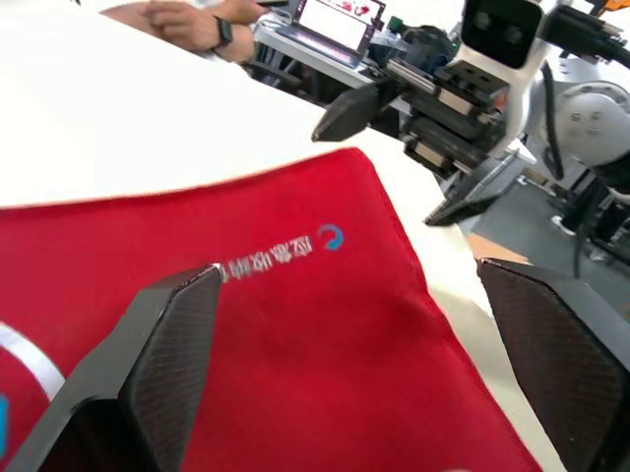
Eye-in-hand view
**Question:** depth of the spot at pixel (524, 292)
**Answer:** The spot at pixel (524, 292) appears at a camera distance of 8.2 cm.

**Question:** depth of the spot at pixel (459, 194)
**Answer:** The spot at pixel (459, 194) appears at a camera distance of 17.1 cm.

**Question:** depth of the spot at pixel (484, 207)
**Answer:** The spot at pixel (484, 207) appears at a camera distance of 18.0 cm.

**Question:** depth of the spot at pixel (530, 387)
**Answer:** The spot at pixel (530, 387) appears at a camera distance of 8.0 cm.

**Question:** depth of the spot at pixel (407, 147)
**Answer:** The spot at pixel (407, 147) appears at a camera distance of 24.2 cm.

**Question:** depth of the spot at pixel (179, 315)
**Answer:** The spot at pixel (179, 315) appears at a camera distance of 7.4 cm.

